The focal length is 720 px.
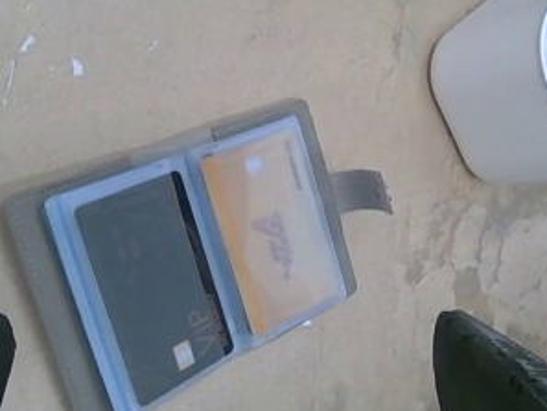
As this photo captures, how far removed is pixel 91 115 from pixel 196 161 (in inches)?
1.92

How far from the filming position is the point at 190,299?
0.308 metres

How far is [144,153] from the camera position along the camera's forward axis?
31.1 centimetres

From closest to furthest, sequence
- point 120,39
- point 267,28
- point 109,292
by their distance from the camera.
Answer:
point 109,292 → point 120,39 → point 267,28

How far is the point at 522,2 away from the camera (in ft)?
1.261

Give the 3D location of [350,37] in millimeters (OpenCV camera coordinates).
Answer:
(41, -89, 382)

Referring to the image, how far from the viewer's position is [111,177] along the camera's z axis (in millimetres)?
290

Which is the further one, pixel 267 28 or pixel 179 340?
pixel 267 28

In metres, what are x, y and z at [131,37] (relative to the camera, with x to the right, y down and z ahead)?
(-0.061, -0.072, 0.309)

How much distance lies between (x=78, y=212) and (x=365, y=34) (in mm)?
193

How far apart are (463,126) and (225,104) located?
14.8 cm

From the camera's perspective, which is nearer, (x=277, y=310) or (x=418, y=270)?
(x=277, y=310)

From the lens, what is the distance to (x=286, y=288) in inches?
13.36

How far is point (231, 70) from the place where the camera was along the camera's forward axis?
1.108 ft

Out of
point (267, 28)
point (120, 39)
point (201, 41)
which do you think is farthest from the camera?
point (267, 28)

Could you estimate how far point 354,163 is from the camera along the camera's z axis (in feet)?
1.251

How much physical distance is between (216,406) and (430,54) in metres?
0.232

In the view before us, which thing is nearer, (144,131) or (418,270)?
(144,131)

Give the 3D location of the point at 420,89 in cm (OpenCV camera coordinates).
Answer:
(8.4, -6.6, 41.2)

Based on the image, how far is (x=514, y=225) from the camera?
0.460 metres

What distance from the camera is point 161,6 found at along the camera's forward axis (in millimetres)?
317

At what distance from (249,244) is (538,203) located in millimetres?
237

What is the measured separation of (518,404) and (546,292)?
0.404 meters
